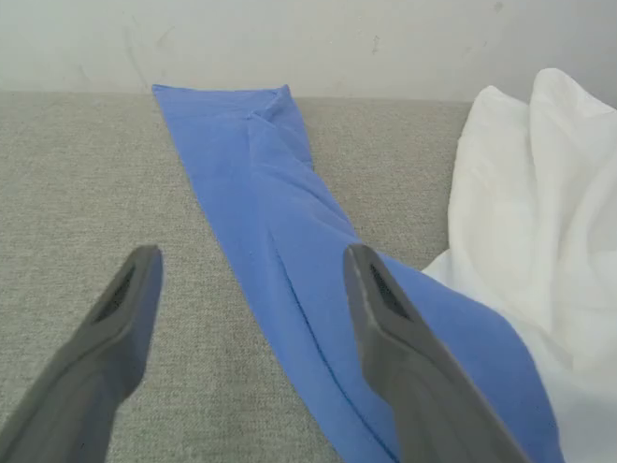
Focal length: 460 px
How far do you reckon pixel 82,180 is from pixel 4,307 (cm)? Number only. 8.9
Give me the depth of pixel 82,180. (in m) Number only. 0.247
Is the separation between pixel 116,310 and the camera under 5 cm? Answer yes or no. No.
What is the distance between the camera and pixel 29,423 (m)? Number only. 0.062
